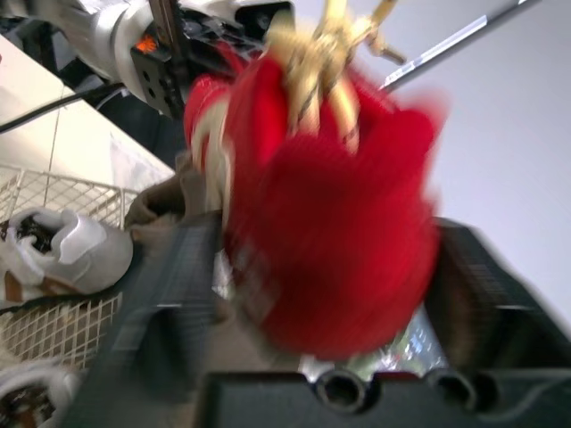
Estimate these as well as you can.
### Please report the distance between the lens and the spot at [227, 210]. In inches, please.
3.6

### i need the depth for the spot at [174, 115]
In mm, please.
212

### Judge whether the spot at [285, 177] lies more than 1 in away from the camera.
yes

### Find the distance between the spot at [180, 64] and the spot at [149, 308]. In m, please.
0.157

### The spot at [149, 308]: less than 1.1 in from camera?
no

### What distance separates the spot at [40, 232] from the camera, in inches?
10.0

